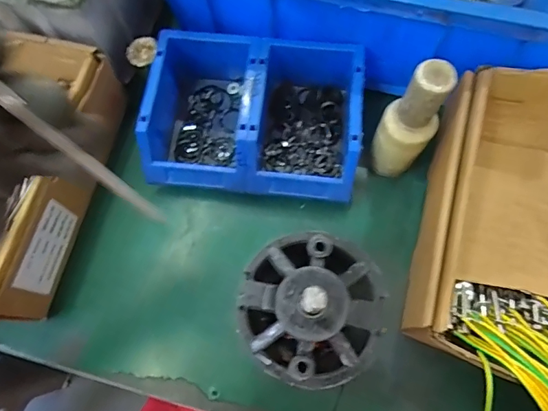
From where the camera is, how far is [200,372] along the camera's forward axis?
1.362 feet

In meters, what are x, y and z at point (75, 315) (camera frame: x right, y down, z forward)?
(-0.200, 0.112, 0.429)

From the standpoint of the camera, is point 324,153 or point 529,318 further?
point 324,153

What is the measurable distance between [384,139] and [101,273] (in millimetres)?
321

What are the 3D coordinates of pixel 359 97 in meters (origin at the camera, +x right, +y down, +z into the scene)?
(0.083, -0.106, 0.415)

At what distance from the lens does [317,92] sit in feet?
1.583

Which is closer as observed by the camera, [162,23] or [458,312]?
[458,312]

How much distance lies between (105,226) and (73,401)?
0.803m

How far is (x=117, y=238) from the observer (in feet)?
1.511

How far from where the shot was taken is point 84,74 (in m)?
0.406

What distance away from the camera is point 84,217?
1.503 feet

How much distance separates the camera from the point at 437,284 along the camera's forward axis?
0.337m

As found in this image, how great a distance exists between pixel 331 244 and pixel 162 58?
316 millimetres

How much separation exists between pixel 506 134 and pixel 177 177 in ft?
1.146

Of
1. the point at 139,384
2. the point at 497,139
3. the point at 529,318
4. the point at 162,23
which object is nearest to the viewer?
the point at 529,318

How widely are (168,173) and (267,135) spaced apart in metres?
0.120

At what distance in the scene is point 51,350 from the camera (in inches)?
16.04

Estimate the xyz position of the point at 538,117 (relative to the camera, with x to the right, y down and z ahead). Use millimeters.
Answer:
(270, -90, 434)

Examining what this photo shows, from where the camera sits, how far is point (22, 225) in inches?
14.21

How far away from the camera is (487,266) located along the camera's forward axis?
0.377 m

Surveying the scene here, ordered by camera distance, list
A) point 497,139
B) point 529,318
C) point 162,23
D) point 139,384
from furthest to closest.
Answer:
1. point 162,23
2. point 497,139
3. point 139,384
4. point 529,318

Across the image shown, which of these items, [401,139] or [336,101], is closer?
[401,139]

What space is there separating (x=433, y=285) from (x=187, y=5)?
1.189 feet
